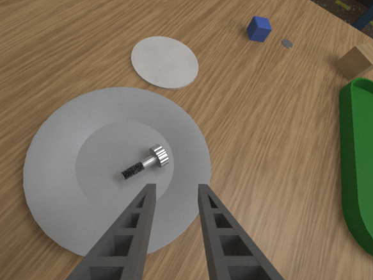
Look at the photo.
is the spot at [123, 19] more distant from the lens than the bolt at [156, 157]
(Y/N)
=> Y
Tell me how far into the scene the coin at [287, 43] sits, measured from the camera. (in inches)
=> Roughly 15.3 inches from the viewpoint.
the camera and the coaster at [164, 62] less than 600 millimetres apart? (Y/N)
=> Y
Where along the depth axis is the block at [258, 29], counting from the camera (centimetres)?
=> It's 34.8 centimetres away.
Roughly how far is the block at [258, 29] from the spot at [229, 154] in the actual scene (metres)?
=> Estimated: 0.233 metres.
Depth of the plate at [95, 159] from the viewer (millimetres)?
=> 213 millimetres, roughly.
